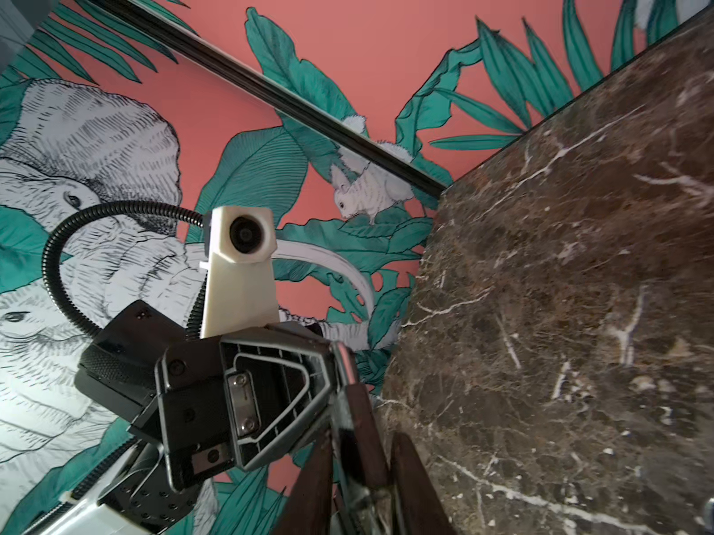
- From this vantage point, how far off is pixel (317,141)? Answer in millimeters.
- Its depth is about 776 mm.
- Hey, which is nearer the camera, pixel (589,437) or pixel (504,326)?
- Pixel (589,437), it seems.
- Which is more close to camera, pixel (39,409) or pixel (172,56)?
- Pixel (39,409) is closer to the camera.
- Check whether the distance from the camera to pixel (293,238) is below 2000 mm. Yes or no?
- yes
- Does pixel (296,74) fall at a range of less than 1000 mm from the camera? Yes or no?
- yes
- Pixel (172,56) is how far from pixel (504,326)? Answer in millimeters.
- Approximately 861 mm.
- In the actual world, pixel (296,74) is how far from pixel (589,437)? Answer in millimeters.
- The distance is about 778 mm.
